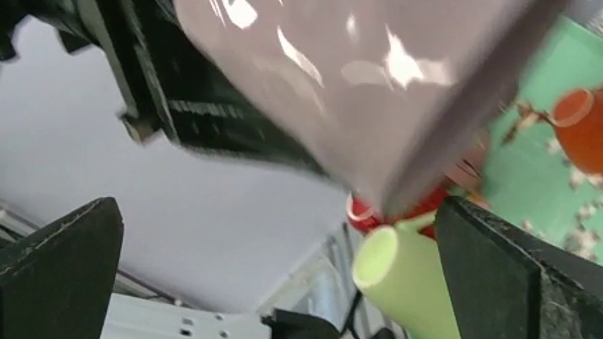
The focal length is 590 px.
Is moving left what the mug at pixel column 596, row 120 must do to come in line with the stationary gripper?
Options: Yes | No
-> Yes
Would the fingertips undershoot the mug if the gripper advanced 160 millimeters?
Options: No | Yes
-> Yes
